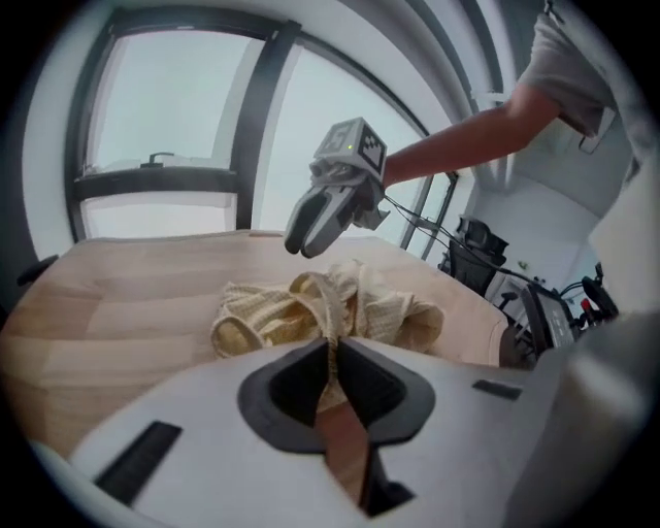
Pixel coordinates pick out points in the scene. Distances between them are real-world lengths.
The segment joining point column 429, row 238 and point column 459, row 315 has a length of 2.3 m.
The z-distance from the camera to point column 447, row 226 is 2.0 m.
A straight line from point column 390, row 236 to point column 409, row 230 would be 0.3 m long.
